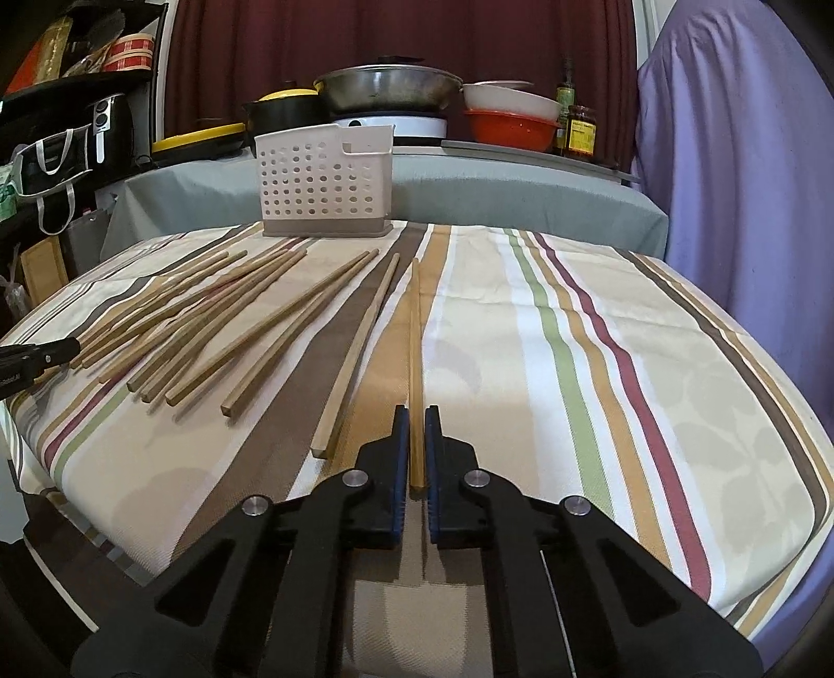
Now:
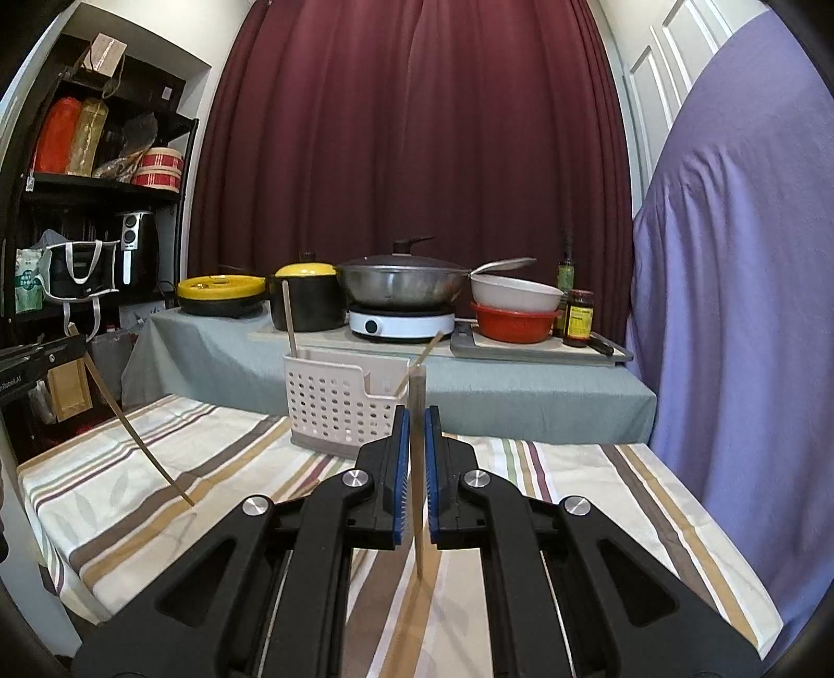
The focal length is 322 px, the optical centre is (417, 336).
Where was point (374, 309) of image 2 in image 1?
[359, 111]
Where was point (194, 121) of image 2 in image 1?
[164, 6]
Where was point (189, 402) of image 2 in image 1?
[160, 238]
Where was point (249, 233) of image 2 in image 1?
[227, 91]
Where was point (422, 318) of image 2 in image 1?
[410, 117]
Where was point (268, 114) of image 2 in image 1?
out of view
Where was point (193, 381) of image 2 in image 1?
[169, 229]
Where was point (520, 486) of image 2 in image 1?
[529, 257]
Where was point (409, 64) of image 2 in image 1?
out of view
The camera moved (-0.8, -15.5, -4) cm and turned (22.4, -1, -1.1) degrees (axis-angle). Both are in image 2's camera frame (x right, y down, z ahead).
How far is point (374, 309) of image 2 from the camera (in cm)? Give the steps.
Same point in image 1: (359, 111)
Lens distortion: too large to triangulate
Depth by eye ≈ 68.7 cm
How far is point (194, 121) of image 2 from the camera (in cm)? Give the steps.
Same point in image 1: (164, 6)
Lens distortion: too large to triangulate
Depth by eye ≈ 87.9 cm
